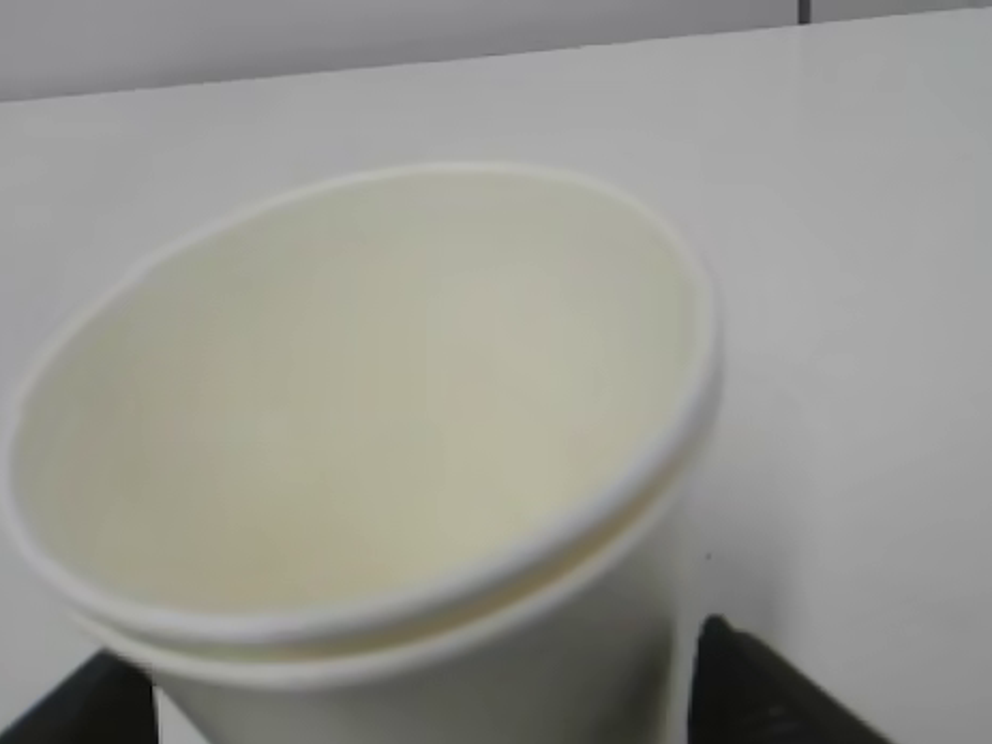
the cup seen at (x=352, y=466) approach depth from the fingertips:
3.4 cm
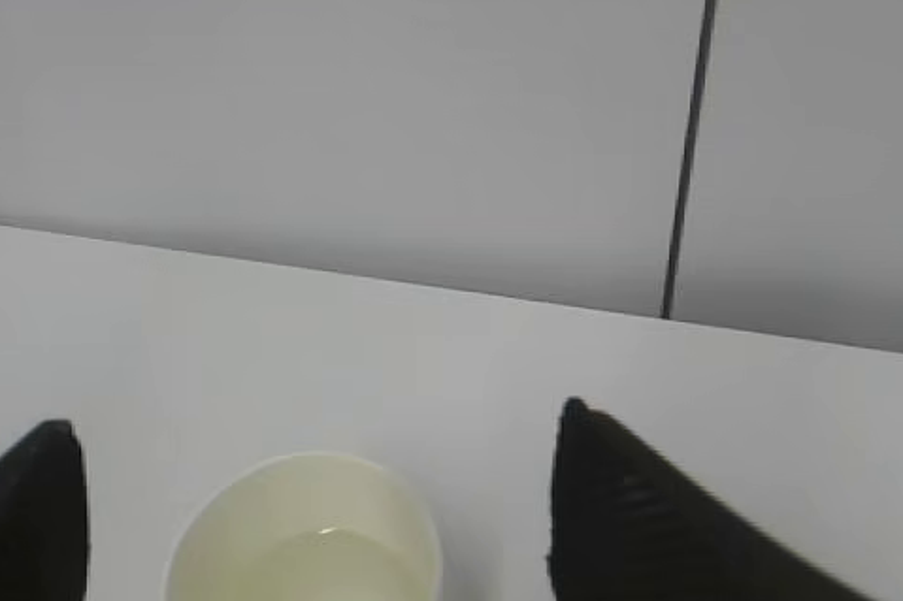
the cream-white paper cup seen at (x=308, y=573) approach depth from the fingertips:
13.1 cm
